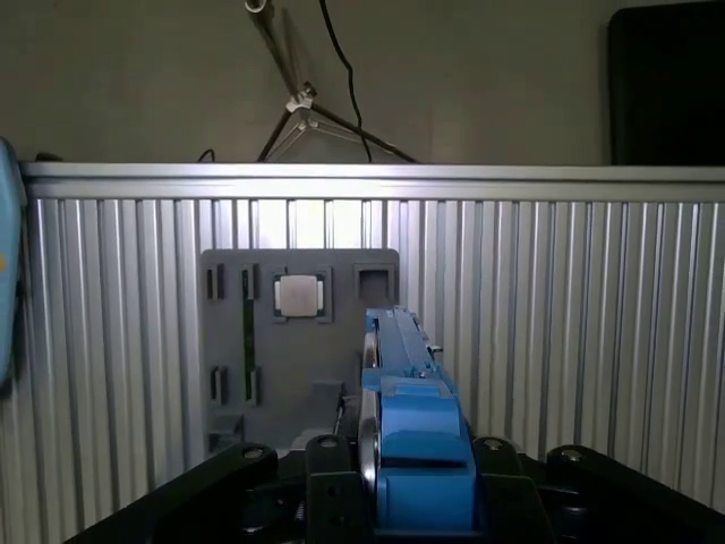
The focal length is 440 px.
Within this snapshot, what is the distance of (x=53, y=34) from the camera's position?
1.21 metres

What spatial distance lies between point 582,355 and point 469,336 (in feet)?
0.43

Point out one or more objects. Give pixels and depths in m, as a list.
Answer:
- slatted table (566,295): 0.483 m
- disk (369,436): 0.104 m

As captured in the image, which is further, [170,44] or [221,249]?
[170,44]

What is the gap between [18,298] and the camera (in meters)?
0.46

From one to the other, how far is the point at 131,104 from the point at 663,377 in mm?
1361

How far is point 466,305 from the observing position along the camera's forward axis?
47.8 cm

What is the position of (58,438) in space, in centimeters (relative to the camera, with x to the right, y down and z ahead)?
(-33.6, 17.9, 48.1)

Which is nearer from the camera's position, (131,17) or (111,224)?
(111,224)

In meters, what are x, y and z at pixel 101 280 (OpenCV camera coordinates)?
(-0.278, 0.006, 0.465)

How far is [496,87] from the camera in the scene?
124.0cm

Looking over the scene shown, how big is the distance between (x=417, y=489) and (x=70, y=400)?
51.6cm

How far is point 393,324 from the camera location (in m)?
0.18

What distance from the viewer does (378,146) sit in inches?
48.07

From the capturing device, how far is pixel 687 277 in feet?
1.59

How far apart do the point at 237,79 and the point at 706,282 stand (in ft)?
3.86

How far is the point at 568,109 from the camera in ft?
4.09
